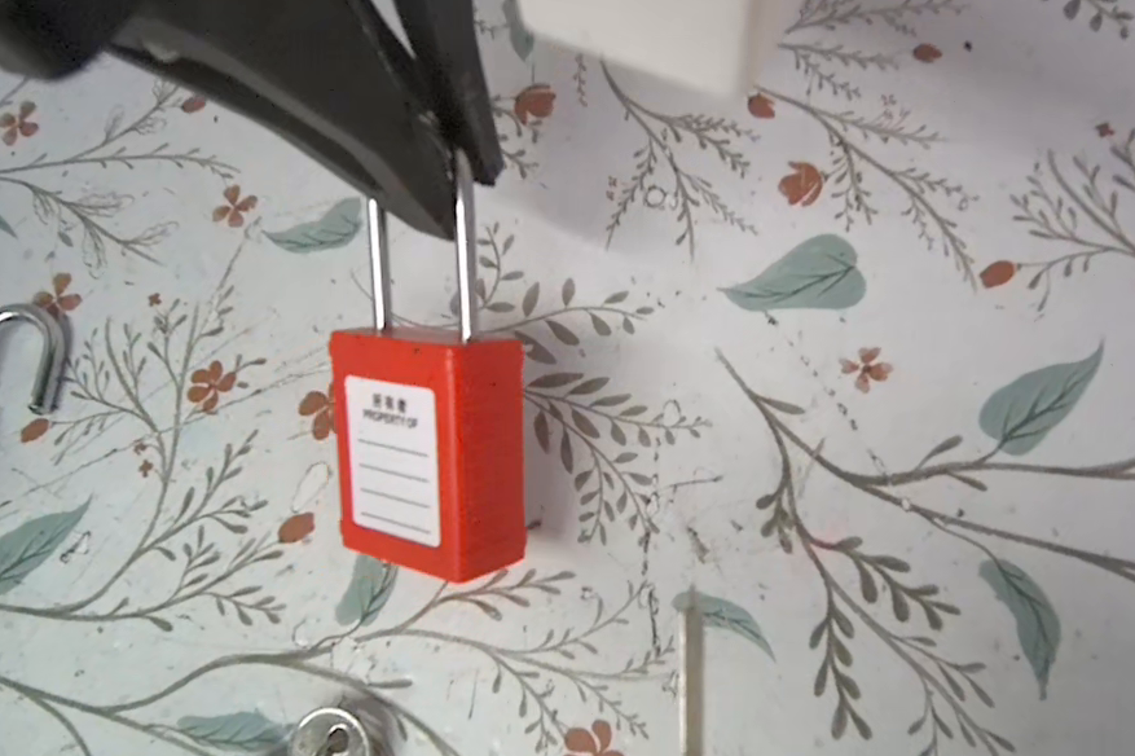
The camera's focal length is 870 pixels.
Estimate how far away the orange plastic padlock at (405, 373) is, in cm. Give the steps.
True span ≈ 4.0 cm
Edges: (334, 378), (521, 367)
Apparent span = sqrt((521 - 334)^2 + (378 - 367)^2) = 187 px
Distance from the camera = focal length * true span / apparent span = 870 * 4.0 / 187 = 18.6 cm
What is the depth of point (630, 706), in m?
0.190
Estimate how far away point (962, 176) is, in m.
0.215
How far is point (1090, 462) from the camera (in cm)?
19.1
